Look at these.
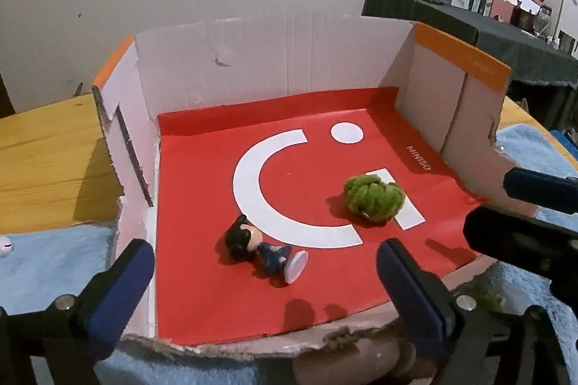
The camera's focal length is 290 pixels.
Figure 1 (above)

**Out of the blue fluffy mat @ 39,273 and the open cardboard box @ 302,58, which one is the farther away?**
Looks like the open cardboard box.

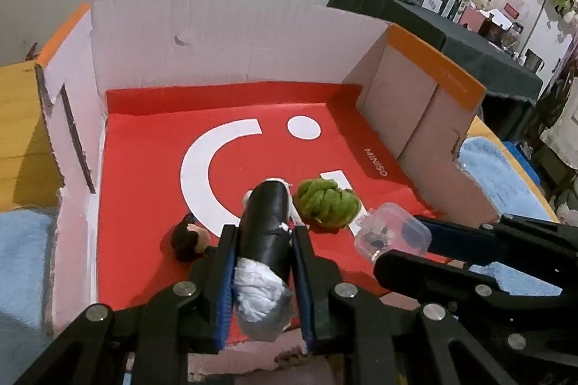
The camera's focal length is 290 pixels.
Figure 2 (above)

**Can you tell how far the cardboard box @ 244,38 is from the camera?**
Maybe 23.5 centimeters.

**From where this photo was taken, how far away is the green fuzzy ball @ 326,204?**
About 18.6 centimeters from the camera.

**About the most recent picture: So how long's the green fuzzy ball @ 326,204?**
I'd say 4.3 centimeters.

